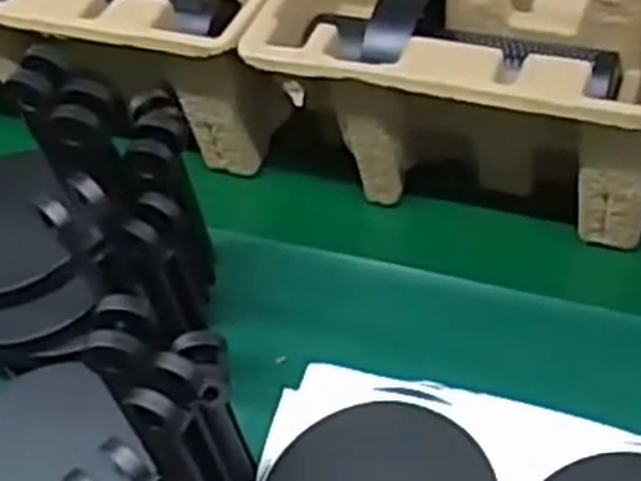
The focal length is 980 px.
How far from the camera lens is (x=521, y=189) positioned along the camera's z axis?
555 mm

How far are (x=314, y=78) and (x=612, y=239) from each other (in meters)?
0.180

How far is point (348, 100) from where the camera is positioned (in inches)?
20.06

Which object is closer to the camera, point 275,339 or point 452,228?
point 275,339

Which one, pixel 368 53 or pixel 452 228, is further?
pixel 452 228

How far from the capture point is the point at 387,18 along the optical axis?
20.35 inches

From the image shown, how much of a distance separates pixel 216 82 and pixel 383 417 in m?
0.226

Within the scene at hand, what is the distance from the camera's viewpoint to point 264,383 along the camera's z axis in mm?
491

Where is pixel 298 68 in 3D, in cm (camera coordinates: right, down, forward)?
(-1.1, -8.7, 50.0)

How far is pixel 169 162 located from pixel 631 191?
8.94 inches

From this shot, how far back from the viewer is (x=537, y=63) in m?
0.464

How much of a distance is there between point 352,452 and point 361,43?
0.218 metres

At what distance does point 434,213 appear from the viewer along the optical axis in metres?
0.568

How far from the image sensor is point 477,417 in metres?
0.405

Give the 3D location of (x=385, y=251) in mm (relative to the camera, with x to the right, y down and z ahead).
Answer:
(38, 7, 576)

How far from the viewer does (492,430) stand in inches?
15.71

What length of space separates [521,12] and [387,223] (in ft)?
0.469

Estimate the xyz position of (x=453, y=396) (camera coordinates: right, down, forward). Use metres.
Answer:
(0.057, 0.067, 0.415)

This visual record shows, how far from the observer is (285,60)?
19.71 inches

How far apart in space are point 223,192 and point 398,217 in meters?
0.110
